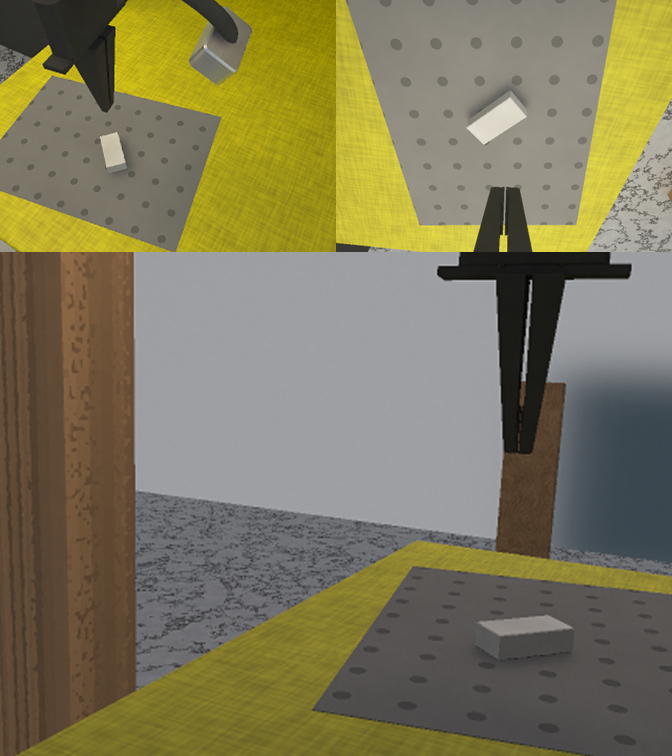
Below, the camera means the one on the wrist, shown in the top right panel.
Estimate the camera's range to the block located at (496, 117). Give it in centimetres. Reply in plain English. In camera coordinates, the block located at (496, 117) has a depth of 27.0 cm.
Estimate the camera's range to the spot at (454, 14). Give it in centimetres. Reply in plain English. Relative to the camera, the spot at (454, 14) sits at a depth of 23.5 cm.
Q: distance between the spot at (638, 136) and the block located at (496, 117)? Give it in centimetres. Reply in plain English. Straight-line distance, the spot at (638, 136) to the block located at (496, 117): 16.5 cm.
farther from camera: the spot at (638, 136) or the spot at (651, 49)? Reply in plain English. Looking at the spot at (638, 136) and the spot at (651, 49), the one further back is the spot at (638, 136).
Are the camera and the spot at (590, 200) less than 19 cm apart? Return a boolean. False
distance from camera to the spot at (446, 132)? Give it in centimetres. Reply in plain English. The depth at the spot at (446, 132) is 30.2 cm.
